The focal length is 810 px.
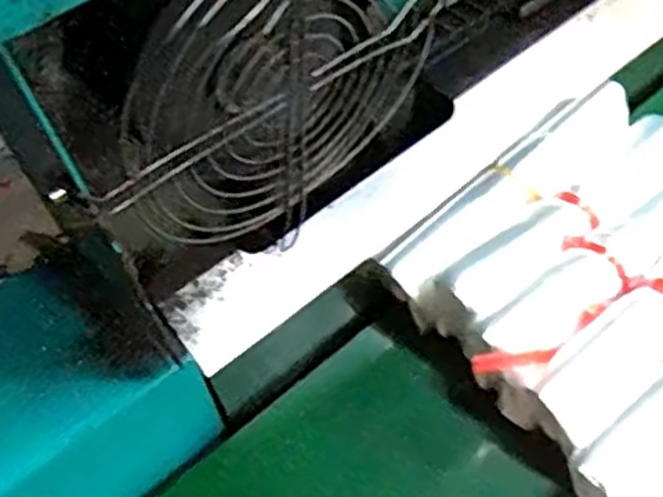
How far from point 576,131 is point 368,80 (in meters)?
0.182

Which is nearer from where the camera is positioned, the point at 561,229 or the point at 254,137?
the point at 254,137

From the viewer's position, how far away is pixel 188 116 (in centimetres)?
32.5

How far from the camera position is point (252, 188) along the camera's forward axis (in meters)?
0.392

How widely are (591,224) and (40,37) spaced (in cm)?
32.9

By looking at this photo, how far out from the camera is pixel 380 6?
1.232 feet

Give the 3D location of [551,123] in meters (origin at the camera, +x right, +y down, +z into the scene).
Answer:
(0.145, -0.082, 0.515)

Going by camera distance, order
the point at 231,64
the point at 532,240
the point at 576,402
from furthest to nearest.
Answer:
the point at 532,240 → the point at 576,402 → the point at 231,64

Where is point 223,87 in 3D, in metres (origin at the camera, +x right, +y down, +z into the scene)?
(-0.043, -0.065, 0.328)

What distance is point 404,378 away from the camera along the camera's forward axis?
0.499 m

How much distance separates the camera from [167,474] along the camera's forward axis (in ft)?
1.593

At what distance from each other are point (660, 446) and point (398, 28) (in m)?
0.251

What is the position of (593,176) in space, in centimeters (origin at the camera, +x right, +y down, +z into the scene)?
(16.6, -4.6, 49.6)

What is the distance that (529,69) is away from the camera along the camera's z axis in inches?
20.82

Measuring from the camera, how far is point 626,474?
0.404 meters

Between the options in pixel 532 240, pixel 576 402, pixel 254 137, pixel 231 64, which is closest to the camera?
pixel 231 64

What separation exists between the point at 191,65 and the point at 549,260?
9.85 inches

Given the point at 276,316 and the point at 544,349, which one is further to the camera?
the point at 276,316

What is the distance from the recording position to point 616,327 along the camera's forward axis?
17.25 inches

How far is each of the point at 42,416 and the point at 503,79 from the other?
13.35 inches

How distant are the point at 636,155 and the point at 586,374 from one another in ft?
0.534

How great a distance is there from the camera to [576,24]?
1.812 feet

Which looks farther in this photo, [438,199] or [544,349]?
[438,199]
